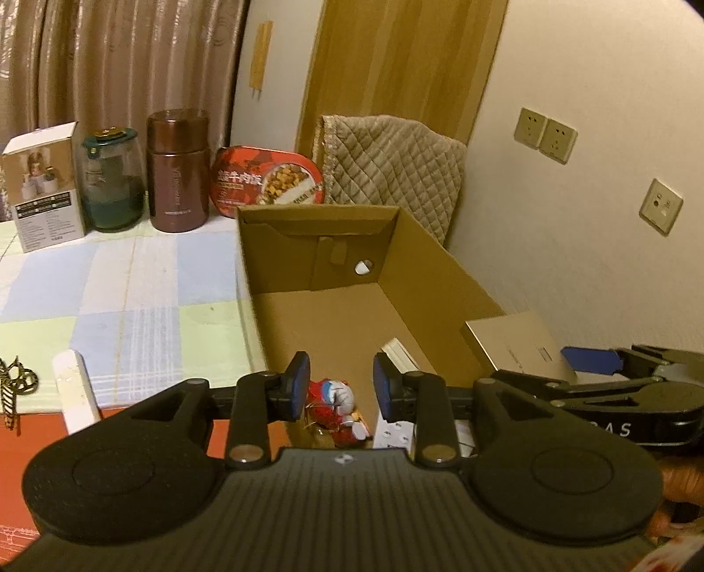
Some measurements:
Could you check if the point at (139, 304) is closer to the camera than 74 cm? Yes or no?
yes
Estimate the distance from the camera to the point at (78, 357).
26.6 cm
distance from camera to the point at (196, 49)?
98.3 cm
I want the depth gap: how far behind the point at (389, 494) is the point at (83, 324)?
26.0 cm
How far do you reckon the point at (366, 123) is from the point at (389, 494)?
68.2 cm
